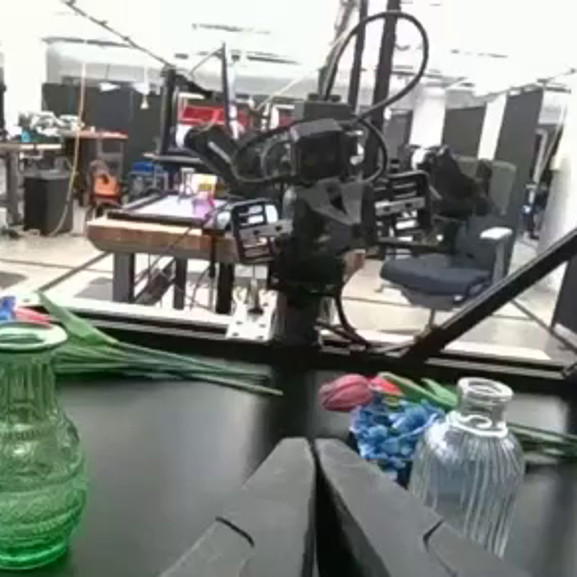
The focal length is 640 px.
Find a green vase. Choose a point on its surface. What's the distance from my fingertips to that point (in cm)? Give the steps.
Where the fingertips would meet: at (318, 473), depth ~ 11.0 cm
Green vase: at (20, 487), depth ~ 34.6 cm
Ahead = object depth - fingertip depth = 34.6 - 11.0 = 23.6 cm
Right of the fingertips ~ -13.9 cm
Down from the fingertips ~ 4.9 cm
Total distance = sqrt(ahead**2 + right**2 + down**2) = sqrt(23.6**2 + (-13.9)**2 + 4.9**2) = 27.8 cm
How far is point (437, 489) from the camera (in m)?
0.36
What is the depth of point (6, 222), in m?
5.47
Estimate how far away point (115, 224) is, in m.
1.75
